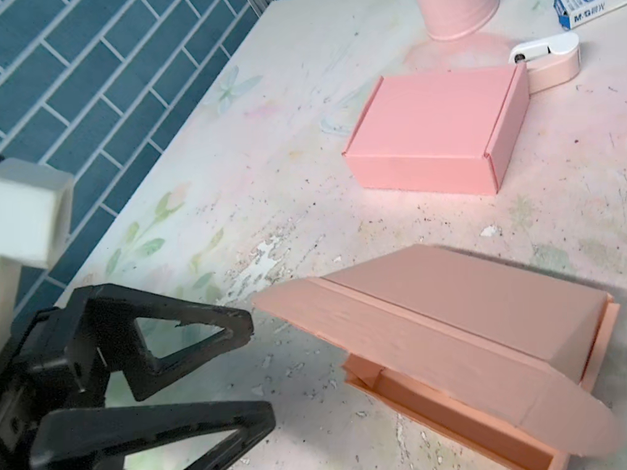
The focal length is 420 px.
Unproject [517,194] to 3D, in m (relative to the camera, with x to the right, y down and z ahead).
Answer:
(0.174, -0.033, 0.333)

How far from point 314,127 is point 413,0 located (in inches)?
8.97

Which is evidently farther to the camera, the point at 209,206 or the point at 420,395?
the point at 209,206

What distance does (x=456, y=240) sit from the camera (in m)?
0.344

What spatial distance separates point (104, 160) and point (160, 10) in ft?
0.813

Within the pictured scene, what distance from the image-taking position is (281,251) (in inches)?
18.22

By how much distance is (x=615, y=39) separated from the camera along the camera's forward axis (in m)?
0.365

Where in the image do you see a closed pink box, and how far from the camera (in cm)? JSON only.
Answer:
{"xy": [438, 131], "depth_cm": 36.7}

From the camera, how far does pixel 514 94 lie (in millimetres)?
345

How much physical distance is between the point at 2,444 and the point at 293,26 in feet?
2.322

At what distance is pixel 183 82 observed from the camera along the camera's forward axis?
0.845 m

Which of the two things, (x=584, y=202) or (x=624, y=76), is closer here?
(x=584, y=202)

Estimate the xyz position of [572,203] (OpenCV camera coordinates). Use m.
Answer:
(0.204, -0.025, 0.298)

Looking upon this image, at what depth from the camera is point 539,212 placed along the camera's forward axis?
31.1cm

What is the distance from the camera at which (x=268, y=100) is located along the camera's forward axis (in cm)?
66.6

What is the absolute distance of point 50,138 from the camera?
28.44 inches

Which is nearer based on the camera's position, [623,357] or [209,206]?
[623,357]

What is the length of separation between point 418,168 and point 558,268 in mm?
149
